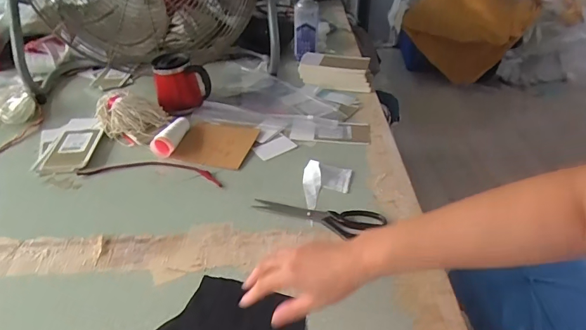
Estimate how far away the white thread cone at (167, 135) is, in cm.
85.0
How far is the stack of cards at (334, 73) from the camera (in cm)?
103.4
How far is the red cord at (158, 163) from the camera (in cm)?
78.3
